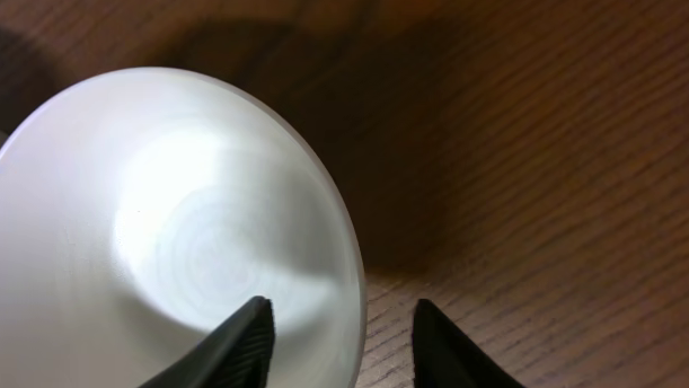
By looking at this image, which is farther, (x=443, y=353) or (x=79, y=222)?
(x=79, y=222)

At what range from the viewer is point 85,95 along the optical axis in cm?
10.0

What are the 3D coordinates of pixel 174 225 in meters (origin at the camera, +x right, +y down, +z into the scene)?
(-0.068, 0.012, 0.144)

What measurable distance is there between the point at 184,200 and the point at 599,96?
152 mm

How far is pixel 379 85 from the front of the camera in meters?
0.131

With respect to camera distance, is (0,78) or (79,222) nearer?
(79,222)

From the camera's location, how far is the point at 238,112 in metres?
0.108

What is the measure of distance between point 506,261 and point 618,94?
6.4 cm

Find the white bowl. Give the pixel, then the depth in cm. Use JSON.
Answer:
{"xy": [174, 241], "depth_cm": 14.4}

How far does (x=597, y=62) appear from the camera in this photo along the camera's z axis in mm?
119

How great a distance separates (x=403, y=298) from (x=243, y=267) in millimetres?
61

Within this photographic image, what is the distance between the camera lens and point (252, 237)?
13.9 cm

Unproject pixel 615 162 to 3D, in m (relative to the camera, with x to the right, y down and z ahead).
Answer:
(0.087, -0.010, 0.119)

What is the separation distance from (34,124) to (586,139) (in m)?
0.168

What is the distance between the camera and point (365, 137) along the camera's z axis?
0.433 ft

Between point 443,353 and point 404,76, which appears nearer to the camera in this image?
point 443,353

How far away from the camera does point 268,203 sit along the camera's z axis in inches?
5.42

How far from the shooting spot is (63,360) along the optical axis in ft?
0.402
